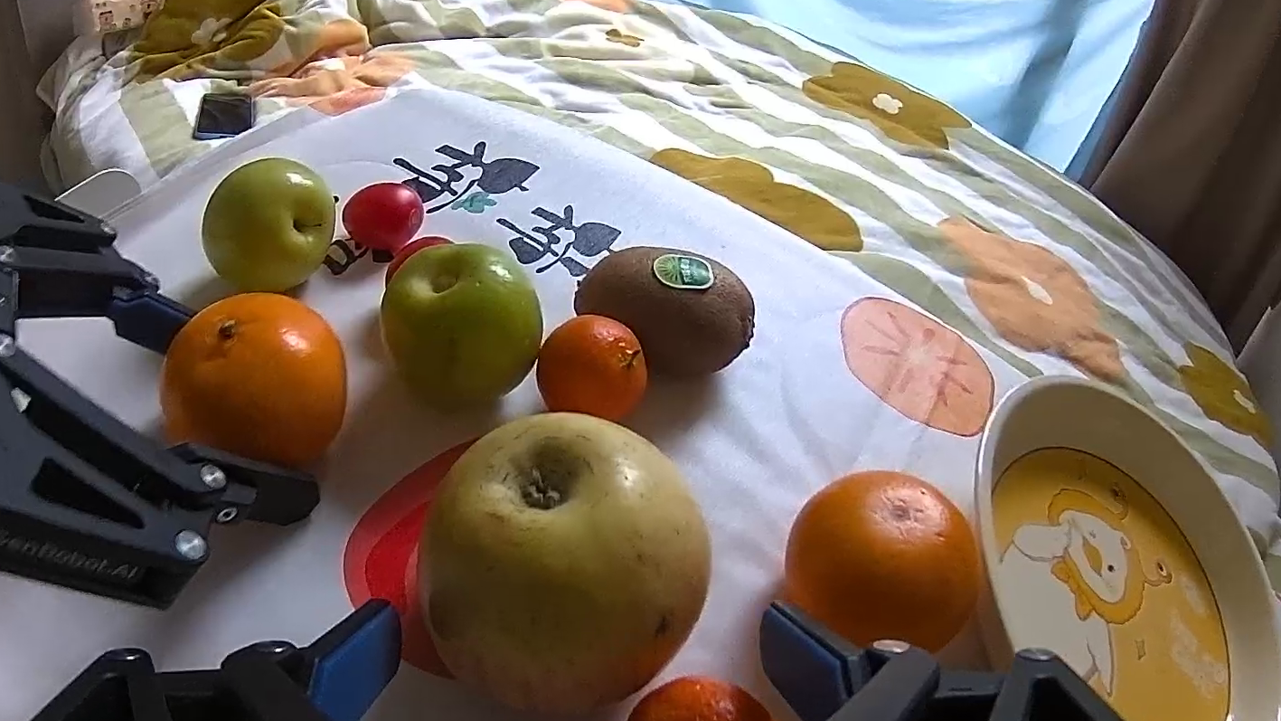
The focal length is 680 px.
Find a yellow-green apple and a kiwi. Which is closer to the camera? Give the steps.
Yellow-green apple: pixel (564, 562), depth ≈ 13.3 cm
Kiwi: pixel (690, 312), depth ≈ 22.3 cm
Compare the depths: 13.3 < 22.3
Closer to the camera: yellow-green apple
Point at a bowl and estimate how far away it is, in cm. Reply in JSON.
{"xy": [1121, 562], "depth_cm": 21.0}
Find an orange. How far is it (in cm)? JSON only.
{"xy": [252, 382], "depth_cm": 16.9}
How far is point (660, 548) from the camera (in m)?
0.137
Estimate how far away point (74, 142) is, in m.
0.656
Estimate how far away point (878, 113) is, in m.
0.896
